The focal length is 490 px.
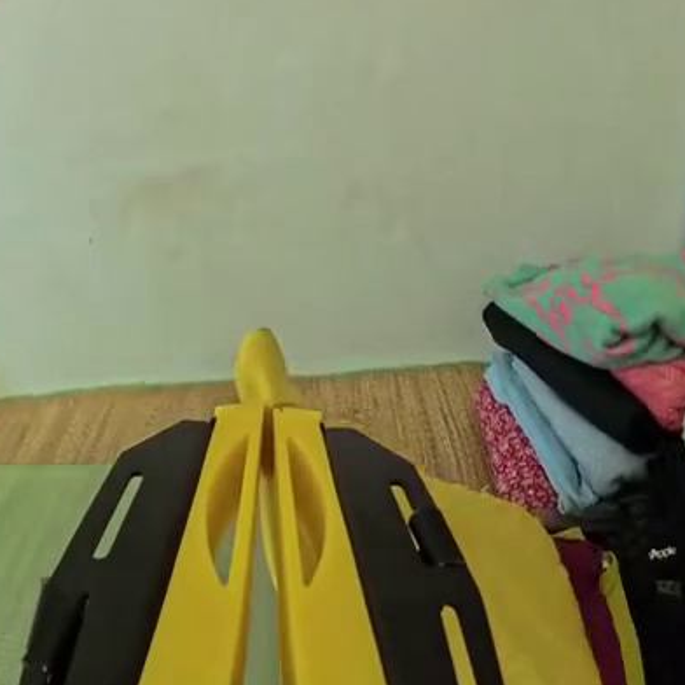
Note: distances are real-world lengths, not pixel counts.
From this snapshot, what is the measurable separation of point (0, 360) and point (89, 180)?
0.507 metres

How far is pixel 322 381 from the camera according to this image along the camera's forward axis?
102.1 centimetres

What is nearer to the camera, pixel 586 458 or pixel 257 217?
pixel 586 458

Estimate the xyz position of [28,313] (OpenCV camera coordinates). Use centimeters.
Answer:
(-66.2, -8.4, 92.5)

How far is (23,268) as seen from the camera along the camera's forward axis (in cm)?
87.2

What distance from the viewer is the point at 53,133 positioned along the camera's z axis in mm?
750

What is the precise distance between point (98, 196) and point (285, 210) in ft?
1.119

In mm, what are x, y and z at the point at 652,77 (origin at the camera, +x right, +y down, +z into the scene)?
(563, -488, 752)

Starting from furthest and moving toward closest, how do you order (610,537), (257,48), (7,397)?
1. (7,397)
2. (257,48)
3. (610,537)

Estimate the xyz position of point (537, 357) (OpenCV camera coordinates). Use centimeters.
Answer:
(28.3, 1.5, 69.9)

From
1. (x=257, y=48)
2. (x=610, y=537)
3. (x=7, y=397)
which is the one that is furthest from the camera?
(x=7, y=397)

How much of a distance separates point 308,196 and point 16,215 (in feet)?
1.838

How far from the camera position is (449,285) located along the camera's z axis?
37.47 inches

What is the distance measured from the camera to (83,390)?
3.345 feet

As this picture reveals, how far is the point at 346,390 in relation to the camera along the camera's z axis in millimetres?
992

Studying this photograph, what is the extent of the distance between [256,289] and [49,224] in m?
0.421

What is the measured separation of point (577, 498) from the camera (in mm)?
601

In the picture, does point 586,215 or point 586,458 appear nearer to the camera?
point 586,458

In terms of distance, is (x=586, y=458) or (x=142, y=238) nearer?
(x=586, y=458)

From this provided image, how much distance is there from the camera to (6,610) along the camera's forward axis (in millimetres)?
553

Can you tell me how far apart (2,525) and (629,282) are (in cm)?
102.5

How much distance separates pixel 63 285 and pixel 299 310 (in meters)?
0.483

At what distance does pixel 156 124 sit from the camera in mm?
768
